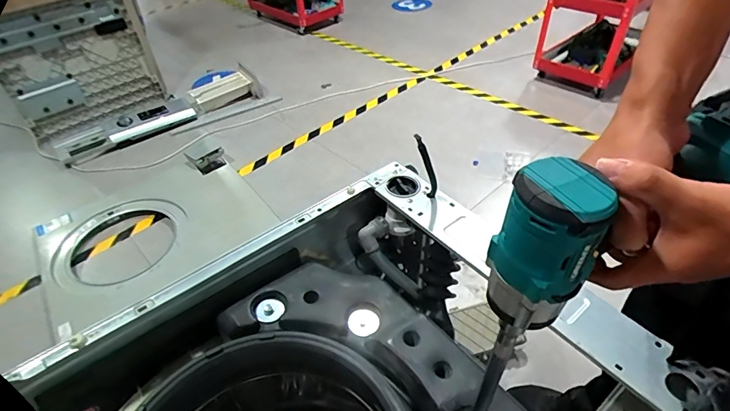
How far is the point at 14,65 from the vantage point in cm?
163.9

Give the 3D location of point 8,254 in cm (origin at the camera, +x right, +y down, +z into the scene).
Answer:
(-116.5, 16.0, 139.6)

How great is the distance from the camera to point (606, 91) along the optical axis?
1873 mm

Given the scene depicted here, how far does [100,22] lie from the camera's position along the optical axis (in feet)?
5.970

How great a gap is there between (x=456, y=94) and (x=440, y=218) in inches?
57.29

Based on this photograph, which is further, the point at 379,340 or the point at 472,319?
the point at 472,319

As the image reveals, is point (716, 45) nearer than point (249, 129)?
Yes

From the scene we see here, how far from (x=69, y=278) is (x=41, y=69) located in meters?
1.008

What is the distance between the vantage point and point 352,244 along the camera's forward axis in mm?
877

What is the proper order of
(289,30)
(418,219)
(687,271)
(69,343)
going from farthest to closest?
1. (289,30)
2. (418,219)
3. (69,343)
4. (687,271)

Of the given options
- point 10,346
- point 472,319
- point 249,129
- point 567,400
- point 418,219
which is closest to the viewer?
point 418,219

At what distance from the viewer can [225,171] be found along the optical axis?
5.404 ft

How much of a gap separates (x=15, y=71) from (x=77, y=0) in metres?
0.372

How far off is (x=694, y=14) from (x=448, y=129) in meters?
1.573

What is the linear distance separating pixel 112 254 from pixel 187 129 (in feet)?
2.391

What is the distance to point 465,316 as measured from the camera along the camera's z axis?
3.467ft

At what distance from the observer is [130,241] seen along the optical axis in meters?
1.396

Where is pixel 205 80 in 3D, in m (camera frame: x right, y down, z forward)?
(-0.817, -0.643, 2.190)

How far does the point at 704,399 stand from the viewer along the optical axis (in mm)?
478

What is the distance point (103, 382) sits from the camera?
24.34 inches

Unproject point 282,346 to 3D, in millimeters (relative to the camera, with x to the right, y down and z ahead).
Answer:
(-109, 187, 566)

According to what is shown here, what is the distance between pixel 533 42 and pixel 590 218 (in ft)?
7.406

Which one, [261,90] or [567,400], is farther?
[261,90]
